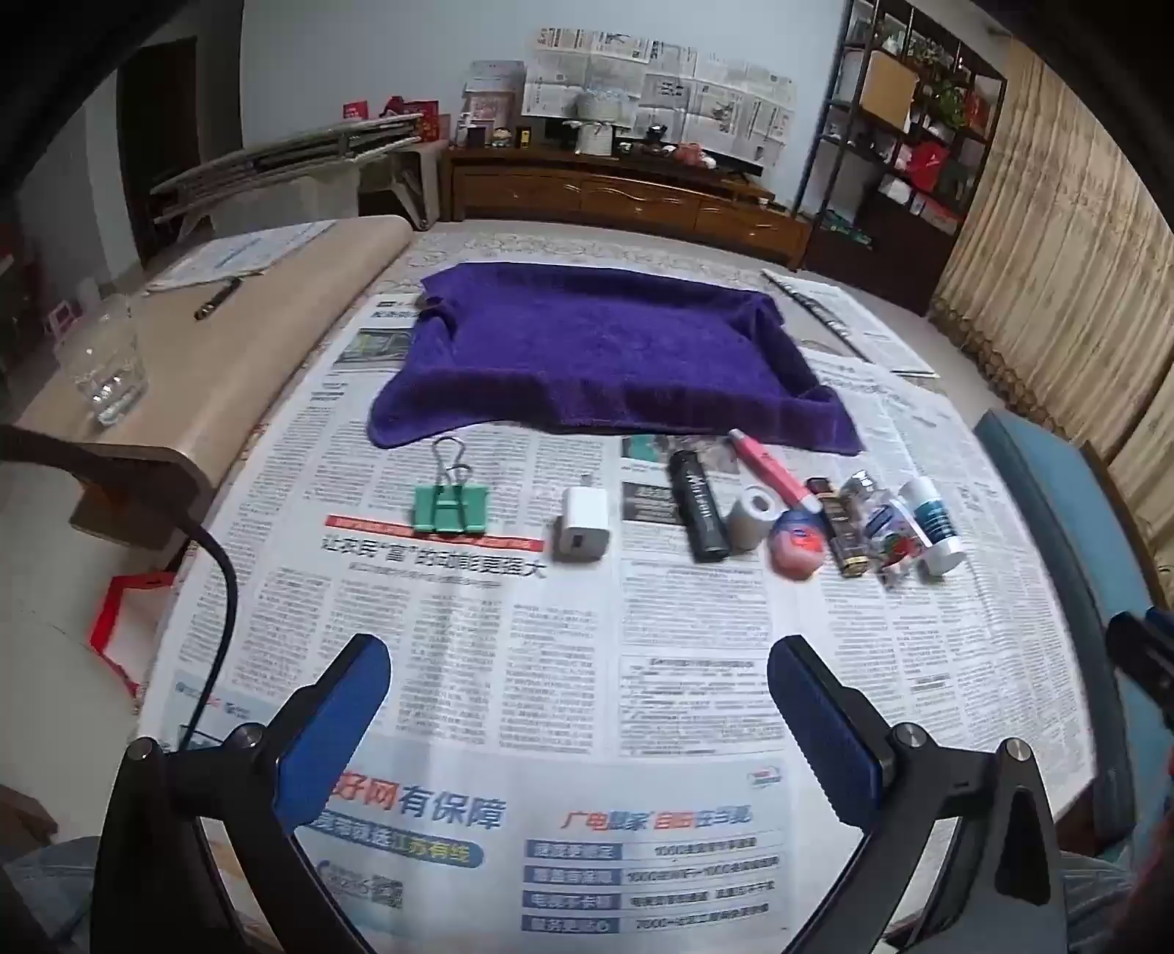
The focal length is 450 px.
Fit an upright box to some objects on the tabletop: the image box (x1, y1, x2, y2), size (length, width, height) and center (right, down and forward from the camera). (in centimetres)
1. white power adapter: [557, 478, 610, 561]; [3.2, 2.6, 2.5]; [-0.2, 2.5, 24.8] cm
2. green binder clip: [413, 435, 488, 535]; [6.9, 4.0, 1.9]; [-7.9, 0.2, 26.0] cm
3. white tape roll: [726, 486, 784, 552]; [2.8, 2.6, 2.8]; [10.0, 2.6, 26.1] cm

